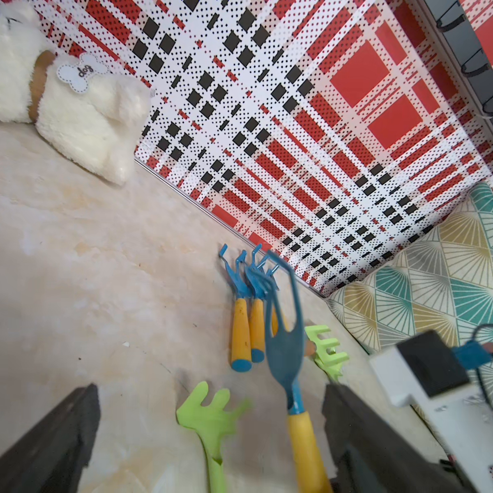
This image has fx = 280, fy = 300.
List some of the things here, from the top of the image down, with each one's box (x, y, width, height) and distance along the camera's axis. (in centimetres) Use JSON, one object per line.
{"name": "green hand-shaped scratcher", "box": [305, 325, 44, 57], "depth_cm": 47.6}
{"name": "green hand-shaped scratcher", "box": [176, 381, 73, 112], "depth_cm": 27.9}

